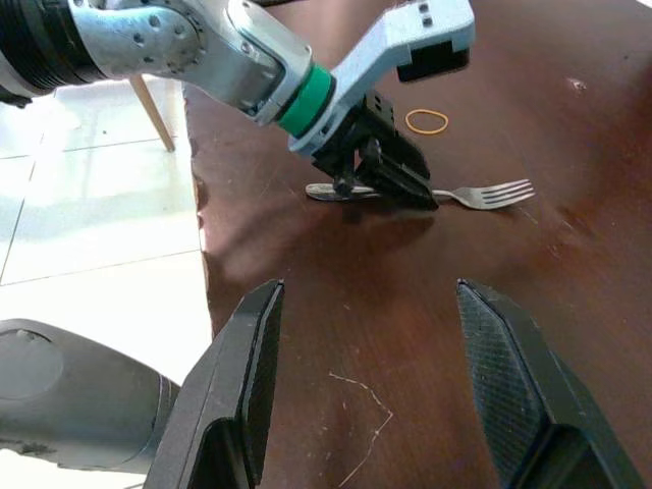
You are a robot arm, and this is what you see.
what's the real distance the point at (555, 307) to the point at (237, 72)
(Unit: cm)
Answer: Around 23.5cm.
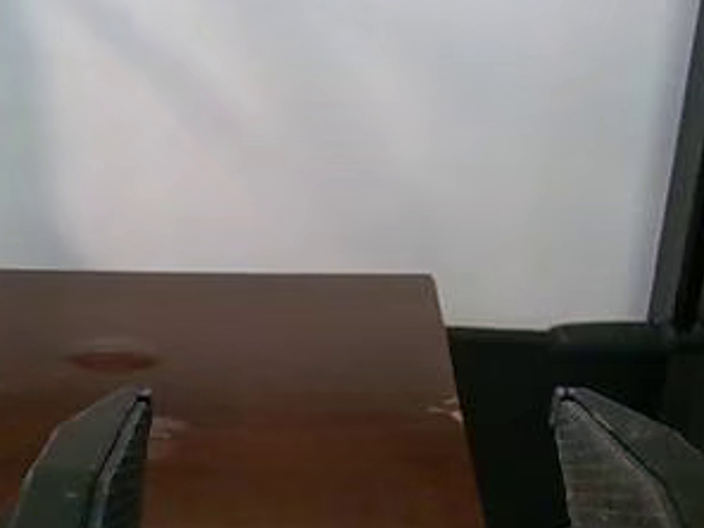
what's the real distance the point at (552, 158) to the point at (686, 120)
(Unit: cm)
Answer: Around 14.8cm.
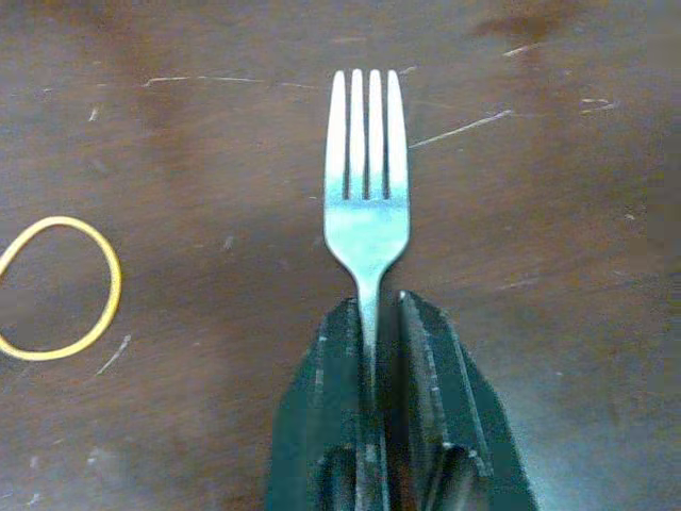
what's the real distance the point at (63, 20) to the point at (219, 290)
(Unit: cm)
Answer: Around 12.2cm.
